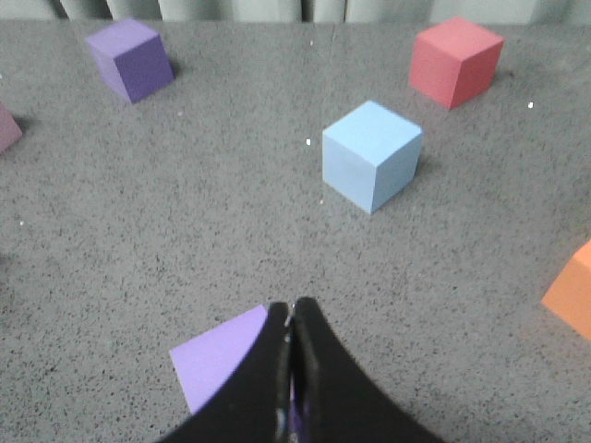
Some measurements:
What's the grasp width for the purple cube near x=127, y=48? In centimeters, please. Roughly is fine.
8
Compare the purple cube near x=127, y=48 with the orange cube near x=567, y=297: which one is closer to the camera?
orange cube
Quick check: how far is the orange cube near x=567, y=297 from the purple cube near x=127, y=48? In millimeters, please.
458
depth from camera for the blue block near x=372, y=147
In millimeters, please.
366
